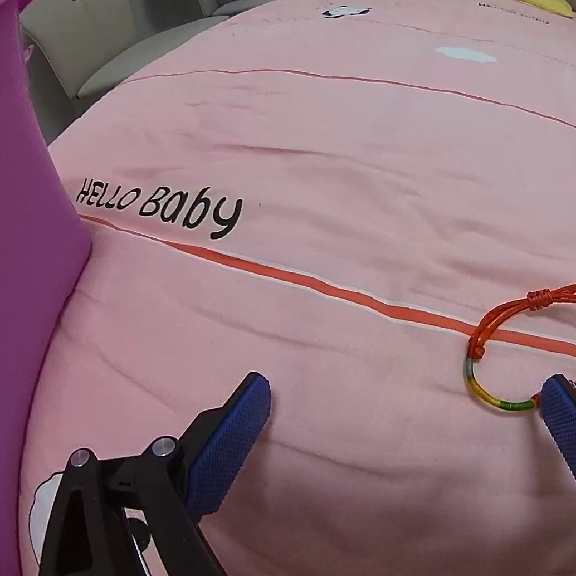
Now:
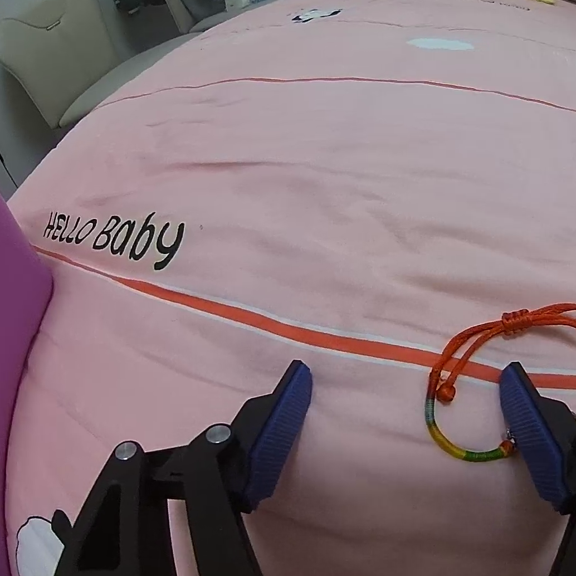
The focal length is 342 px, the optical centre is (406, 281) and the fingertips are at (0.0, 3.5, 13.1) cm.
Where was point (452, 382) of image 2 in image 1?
[482, 344]
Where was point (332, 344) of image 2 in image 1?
[383, 310]
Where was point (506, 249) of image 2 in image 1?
[523, 243]
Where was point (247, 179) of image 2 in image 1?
[298, 165]
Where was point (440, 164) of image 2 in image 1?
[468, 169]
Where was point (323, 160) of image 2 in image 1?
[367, 156]
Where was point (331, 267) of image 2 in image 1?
[380, 247]
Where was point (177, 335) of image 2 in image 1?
[239, 295]
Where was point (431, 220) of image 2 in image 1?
[463, 217]
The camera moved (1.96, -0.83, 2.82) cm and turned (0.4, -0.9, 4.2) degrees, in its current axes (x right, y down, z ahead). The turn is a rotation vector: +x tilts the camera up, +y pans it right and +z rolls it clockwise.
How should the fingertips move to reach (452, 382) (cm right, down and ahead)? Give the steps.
Match in image 1: (482, 344)
Lens distortion: small
With the camera's turn undone = (482, 344) rotated by (-0.4, 0.9, -4.2) degrees = (492, 341)
Parallax in y = 341 - 382 = -41 px
Pixels from centre = 341 - 281 = 60 px
Depth = (focal length · move down - pixels from centre · move ahead) / parallax = (342 · (-0.83) - 60 · 2.82) / (-41) = (-283.86 - 169.2) / (-41) = -453.06 / (-41) = 11.1 cm
Right of the camera ≈ 1.5 cm
Down from the camera ≈ 3.4 cm
From the fingertips = (right, down, depth) - fingertips = (1.5, 3.4, 11.1) - (0.0, 3.5, 13.1) = (1.5, -0.1, -2.0) cm
If I closed now, would that point be between the fingertips? yes
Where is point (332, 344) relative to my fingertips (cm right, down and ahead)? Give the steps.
Match in image 1: (383, 310)
Lens distortion: small
With the camera's turn undone = (383, 310) rotated by (-0.4, 0.9, -4.2) degrees = (391, 314)
Parallax in x = 391 - 332 = 59 px
Pixels from centre = 391 - 406 = -15 px
Depth = (focal length · move right - pixels from centre · move ahead) / parallax = (342 · 1.96 - (-15) · 2.82) / 59 = (670.32 - (-42.3)) / 59 = 712.62 / 59 = 12.1 cm
Right of the camera = (x - centre x) · depth / focal length = (332 - 406) · 12.1 / 342 = -2.6 cm
Down from the camera = (y - centre y) · depth / focal length = (344 - 281) · 12.1 / 342 = 2.2 cm
From the fingertips = (right, down, depth) - fingertips = (-2.6, 2.2, 12.1) - (0.0, 3.5, 13.1) = (-2.6, -1.3, -1.0) cm
If I closed now, would that point be between the fingertips? maybe
